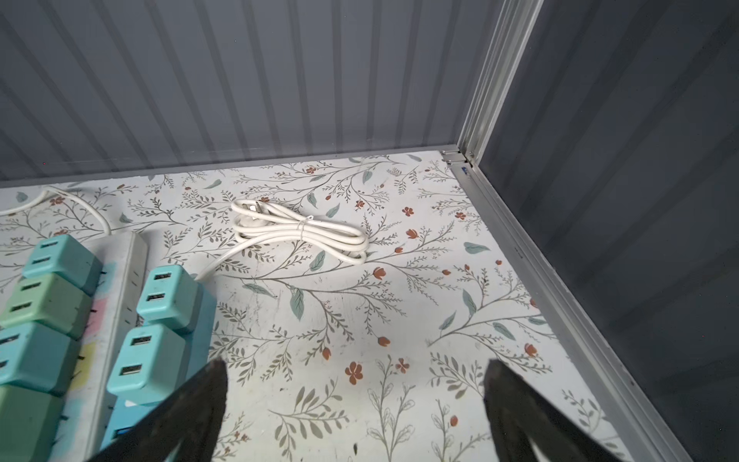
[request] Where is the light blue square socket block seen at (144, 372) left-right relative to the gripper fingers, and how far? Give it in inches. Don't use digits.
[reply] Left five inches
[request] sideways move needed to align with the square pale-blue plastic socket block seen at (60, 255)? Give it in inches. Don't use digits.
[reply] Left ten inches
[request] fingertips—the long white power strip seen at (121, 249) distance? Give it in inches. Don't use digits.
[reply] Thirteen inches
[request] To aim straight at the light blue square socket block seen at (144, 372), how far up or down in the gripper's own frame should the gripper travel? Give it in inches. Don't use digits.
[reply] Down three inches
